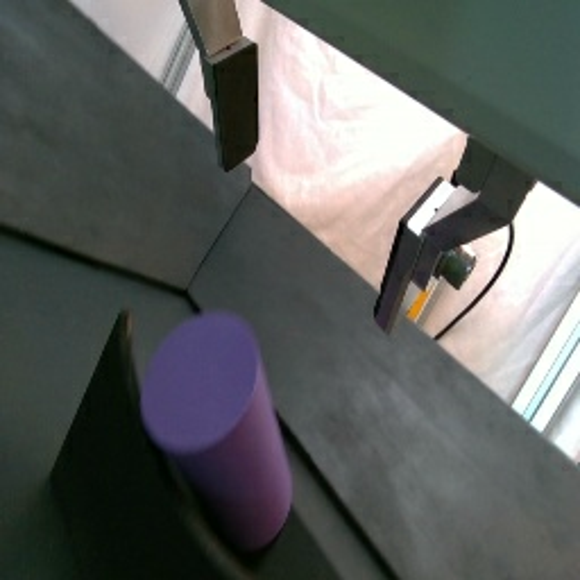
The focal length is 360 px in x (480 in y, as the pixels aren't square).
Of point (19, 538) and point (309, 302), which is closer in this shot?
point (19, 538)

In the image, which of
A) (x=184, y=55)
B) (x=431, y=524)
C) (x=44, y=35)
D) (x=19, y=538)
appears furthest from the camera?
(x=184, y=55)

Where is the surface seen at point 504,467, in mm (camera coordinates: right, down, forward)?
(215, 128, 343)

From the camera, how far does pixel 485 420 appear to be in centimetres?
37.1

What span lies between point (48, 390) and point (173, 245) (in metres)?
0.260

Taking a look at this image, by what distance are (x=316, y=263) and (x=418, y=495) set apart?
262 millimetres

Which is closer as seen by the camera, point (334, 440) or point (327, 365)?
point (334, 440)

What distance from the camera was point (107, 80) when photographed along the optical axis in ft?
1.309

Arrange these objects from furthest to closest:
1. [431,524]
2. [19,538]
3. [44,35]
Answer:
[44,35] > [431,524] > [19,538]

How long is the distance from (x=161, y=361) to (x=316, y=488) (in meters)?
0.227

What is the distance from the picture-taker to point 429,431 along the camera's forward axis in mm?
362

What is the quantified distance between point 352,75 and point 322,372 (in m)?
0.461

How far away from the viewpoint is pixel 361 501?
0.321 metres

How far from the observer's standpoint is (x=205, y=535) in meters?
0.124

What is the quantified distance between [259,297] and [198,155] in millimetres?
187

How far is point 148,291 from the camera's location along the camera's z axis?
41.5 cm

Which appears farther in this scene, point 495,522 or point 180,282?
point 180,282

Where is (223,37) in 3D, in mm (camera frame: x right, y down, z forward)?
(-23, -74, 136)

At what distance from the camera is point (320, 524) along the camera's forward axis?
29.1cm

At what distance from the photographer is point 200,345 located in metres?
0.153

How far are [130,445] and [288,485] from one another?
0.097 meters

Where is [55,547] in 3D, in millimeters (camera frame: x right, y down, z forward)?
(-99, 83, 153)

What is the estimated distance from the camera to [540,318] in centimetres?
46.3
